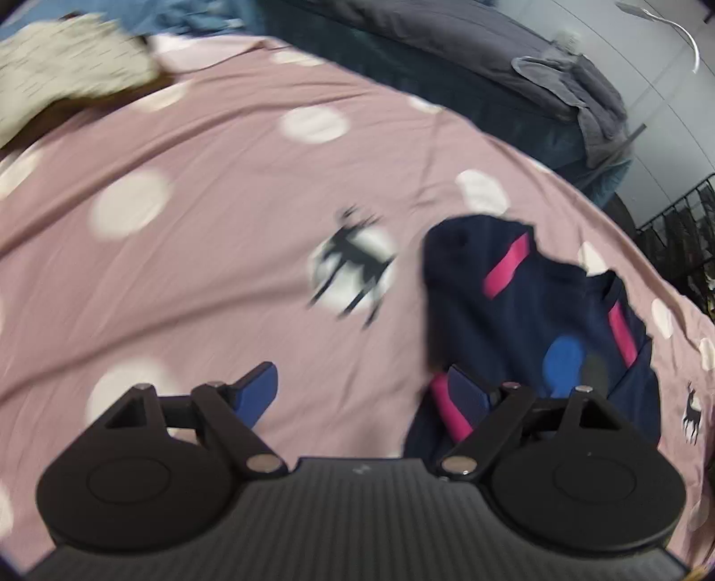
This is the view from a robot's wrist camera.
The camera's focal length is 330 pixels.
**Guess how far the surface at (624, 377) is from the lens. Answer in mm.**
approximately 294 millimetres

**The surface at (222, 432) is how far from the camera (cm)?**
approximately 6.8 centimetres

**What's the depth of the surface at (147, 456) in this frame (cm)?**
approximately 5.6 centimetres

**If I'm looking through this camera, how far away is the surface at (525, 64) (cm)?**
approximately 55.2 centimetres

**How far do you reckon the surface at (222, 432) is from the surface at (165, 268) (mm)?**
approximately 193 millimetres

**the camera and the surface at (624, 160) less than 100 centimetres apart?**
yes

